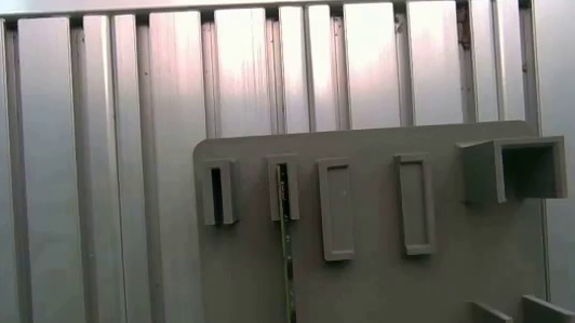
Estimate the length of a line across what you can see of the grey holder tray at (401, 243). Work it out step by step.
Real size ≈ 20.7 cm
Opposite edges: (204, 293), (544, 272)
Apparent size = √((544 - 204)² + (293 - 272)²) = 341 px
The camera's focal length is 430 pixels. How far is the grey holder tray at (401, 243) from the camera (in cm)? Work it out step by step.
Distance from the camera = focal length × real size / apparent size = 430 × 20.7 / 341 = 26.1 cm
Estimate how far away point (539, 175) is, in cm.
23.6
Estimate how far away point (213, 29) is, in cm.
26.7
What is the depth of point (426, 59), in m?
0.27
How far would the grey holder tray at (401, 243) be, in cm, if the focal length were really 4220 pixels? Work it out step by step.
Distance from the camera = focal length × real size / apparent size = 4220 × 20.7 / 341 = 256.2 cm
